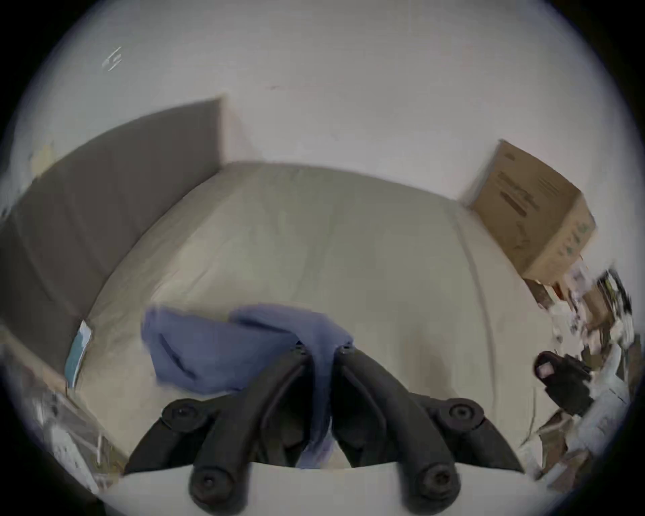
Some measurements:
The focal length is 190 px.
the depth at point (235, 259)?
About 0.417 meters

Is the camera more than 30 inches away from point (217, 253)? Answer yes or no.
No

